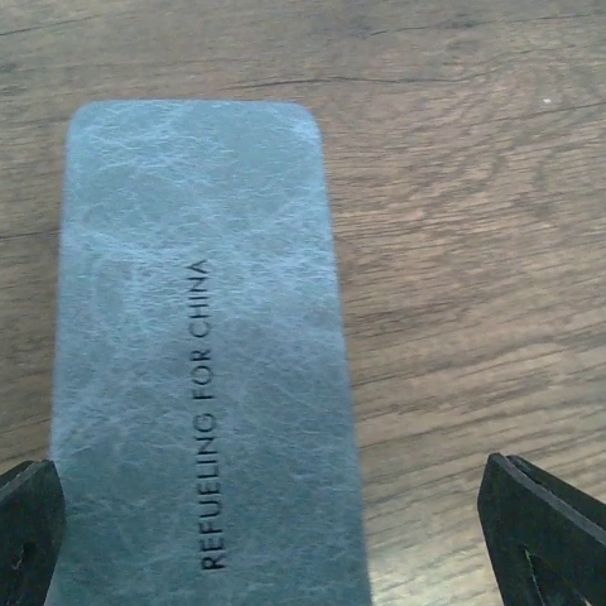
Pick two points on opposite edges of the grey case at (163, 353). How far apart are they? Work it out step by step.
Physical size ~ 6.4 cm
Edges: (56, 353), (344, 353)
Apparent size = 344 - 56 = 288 px
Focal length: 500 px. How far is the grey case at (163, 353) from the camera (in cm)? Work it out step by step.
Depth = focal length * physical size / apparent size = 500 * 6.4 / 288 = 11.1 cm
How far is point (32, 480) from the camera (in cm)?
8.3
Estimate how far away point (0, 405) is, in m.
0.135
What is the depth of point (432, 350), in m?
0.153
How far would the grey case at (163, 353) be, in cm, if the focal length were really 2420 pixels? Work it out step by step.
Depth = focal length * physical size / apparent size = 2420 * 6.4 / 288 = 53.8 cm
